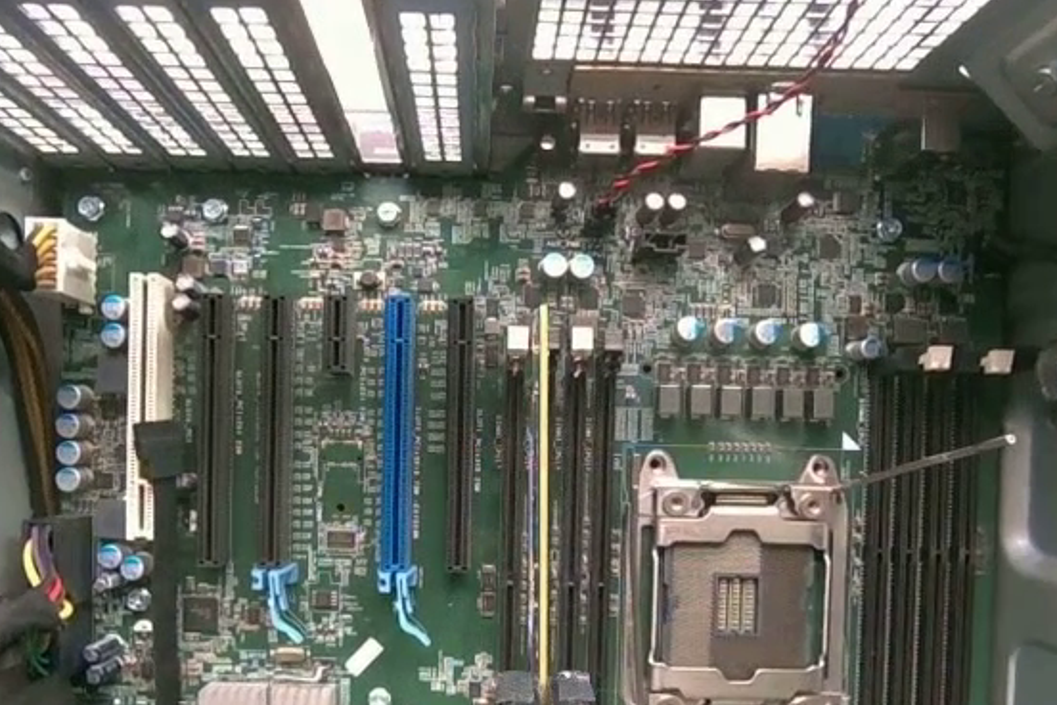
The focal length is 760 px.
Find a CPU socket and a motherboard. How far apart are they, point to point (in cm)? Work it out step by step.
CPU socket: pixel (736, 575), depth: about 26.0 cm
Motherboard: pixel (516, 422), depth: about 26.0 cm
Gap in the image plane: about 9.3 cm
Depth gap = 26.0 - 26.0 = 0.0 cm
Straight-line distance = sqrt(gap in the image plane^2 + depth gap^2) = sqrt(9.3^2 + 0.0^2) = 9.3 cm
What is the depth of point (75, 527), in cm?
24.8
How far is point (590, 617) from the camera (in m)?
0.261
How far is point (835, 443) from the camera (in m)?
0.263
